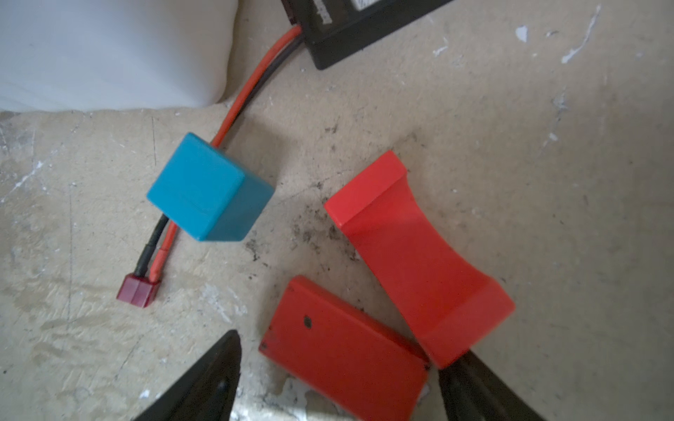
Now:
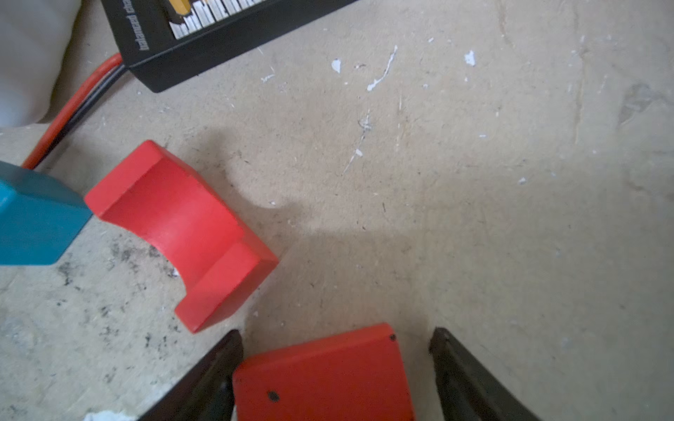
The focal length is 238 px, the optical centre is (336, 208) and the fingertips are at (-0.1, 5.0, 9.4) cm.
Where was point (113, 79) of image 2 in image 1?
[285, 56]
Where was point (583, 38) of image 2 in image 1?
out of view
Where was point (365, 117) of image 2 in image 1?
[560, 94]
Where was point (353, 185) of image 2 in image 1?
[547, 173]
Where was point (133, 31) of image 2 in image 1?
[313, 2]
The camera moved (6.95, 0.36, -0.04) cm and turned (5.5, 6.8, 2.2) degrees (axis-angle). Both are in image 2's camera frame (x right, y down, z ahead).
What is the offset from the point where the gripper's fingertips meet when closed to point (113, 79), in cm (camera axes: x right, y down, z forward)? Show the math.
Match in image 1: (285, 56)
Lens distortion: small
Without the rotation = (285, 56) rotated by (-5.5, -6.8, -2.2) degrees = (253, 85)
Shift in x = 253 - 113 = 140 px
Pixels from centre = 253 - 336 = -83 px
Depth = (focal length * move right - pixels from centre * move ahead) / shift = (238 * 6.95 - (-83) * (-0.04)) / 140 = (1654.1 - 3.32) / 140 = 1650.78 / 140 = 11.8 cm
Right of the camera: about -11.1 cm
Down from the camera: about -6.1 cm
From the fingertips = (right, down, depth) - fingertips = (-11.1, -6.1, 11.8) - (-0.1, 5.0, 9.4) = (-11.0, -11.1, 2.4) cm
Would the fingertips close on that exact spot? no
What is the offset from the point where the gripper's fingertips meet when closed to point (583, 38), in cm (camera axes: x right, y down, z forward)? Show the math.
Match in image 1: out of view, so can't triangulate
Depth by eye: about 13.0 cm
Right of the camera: about 13.6 cm
Down from the camera: about -8.8 cm
From the fingertips = (right, down, depth) - fingertips = (13.6, -8.8, 13.0) - (-0.1, 5.0, 9.4) = (13.7, -13.8, 3.6) cm
Would the fingertips close on that exact spot? no
